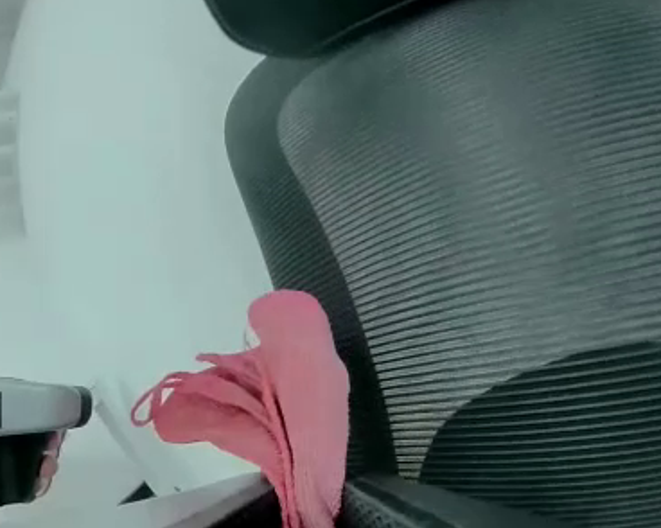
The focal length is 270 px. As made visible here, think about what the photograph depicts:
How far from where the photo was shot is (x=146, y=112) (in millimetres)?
383

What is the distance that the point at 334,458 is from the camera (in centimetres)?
7.6

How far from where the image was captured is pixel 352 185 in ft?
0.575

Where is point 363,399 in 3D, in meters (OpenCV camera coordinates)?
(0.022, 0.083, 0.154)

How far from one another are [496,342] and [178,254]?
43.1 cm

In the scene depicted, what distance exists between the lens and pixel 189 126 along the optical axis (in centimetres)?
34.7

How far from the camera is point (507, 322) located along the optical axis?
110 mm

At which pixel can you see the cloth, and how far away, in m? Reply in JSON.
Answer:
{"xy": [282, 421], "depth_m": 0.084}

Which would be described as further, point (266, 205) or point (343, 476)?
point (266, 205)

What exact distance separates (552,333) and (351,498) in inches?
4.17

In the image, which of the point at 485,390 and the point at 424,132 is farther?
the point at 424,132

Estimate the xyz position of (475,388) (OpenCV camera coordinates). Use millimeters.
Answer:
(71, 57, 113)

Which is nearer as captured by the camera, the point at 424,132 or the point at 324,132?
the point at 424,132

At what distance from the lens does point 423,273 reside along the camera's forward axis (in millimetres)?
143

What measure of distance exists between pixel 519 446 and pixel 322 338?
0.346 ft

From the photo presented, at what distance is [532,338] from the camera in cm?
10.1

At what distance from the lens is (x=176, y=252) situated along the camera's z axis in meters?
0.402

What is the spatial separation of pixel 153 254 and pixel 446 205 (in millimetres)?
471
